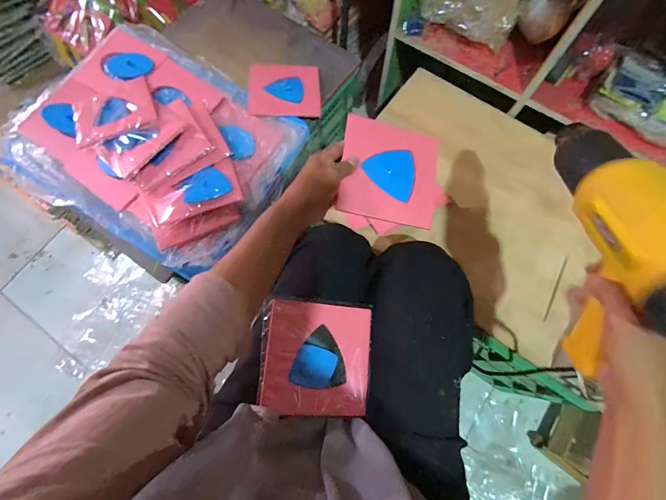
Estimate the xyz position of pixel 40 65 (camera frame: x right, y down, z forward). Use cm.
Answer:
(-103.8, -65.4, 118.5)

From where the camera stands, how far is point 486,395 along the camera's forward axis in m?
0.813

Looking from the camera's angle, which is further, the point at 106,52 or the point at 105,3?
the point at 105,3

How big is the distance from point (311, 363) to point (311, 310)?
67 millimetres

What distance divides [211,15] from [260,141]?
0.450 m

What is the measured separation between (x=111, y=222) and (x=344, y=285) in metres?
0.414

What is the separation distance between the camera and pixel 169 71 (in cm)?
66.7

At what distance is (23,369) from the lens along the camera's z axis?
0.889 meters

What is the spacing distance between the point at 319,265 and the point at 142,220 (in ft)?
1.075

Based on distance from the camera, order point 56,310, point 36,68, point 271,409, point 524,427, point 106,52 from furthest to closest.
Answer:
1. point 36,68
2. point 56,310
3. point 524,427
4. point 106,52
5. point 271,409

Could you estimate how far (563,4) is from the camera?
1.830 feet

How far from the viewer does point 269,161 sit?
24.21 inches

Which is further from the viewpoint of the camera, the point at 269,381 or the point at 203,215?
the point at 203,215

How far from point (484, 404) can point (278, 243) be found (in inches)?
28.53

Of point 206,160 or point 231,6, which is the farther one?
point 231,6

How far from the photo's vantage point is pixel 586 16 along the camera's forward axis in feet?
1.587

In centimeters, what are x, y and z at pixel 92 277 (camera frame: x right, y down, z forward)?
(-66.1, 7.7, 91.7)

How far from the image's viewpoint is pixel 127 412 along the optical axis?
0.241 metres

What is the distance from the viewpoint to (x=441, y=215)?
0.616 m

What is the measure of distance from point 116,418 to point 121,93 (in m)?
0.641

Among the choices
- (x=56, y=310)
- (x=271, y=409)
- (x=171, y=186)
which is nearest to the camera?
(x=271, y=409)

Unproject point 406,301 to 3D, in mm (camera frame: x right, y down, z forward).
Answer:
(110, 76, 497)

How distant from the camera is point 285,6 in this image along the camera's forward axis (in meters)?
0.925
